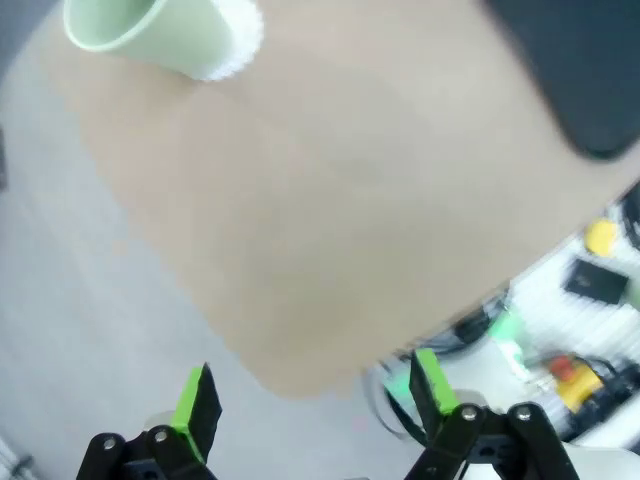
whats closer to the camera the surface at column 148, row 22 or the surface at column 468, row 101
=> The surface at column 148, row 22.
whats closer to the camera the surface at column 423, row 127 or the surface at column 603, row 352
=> The surface at column 423, row 127.
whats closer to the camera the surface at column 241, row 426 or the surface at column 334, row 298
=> The surface at column 334, row 298.
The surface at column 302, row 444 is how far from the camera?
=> Roughly 135.3cm.
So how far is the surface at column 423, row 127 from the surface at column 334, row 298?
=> Roughly 18.5cm.
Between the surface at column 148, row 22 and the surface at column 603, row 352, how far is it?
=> Roughly 79.8cm.
